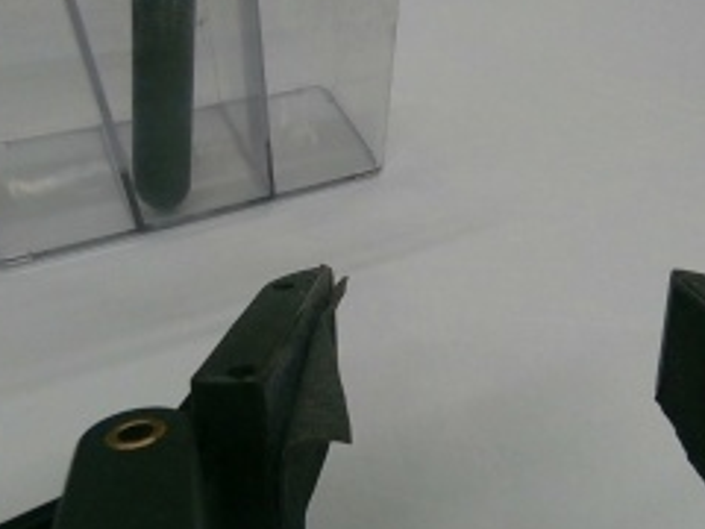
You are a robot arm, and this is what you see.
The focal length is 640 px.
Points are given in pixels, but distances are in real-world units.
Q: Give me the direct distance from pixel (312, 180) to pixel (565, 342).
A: approx. 9.7 cm
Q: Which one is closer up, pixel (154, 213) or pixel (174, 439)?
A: pixel (174, 439)
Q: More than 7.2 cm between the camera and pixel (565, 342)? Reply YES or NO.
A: YES
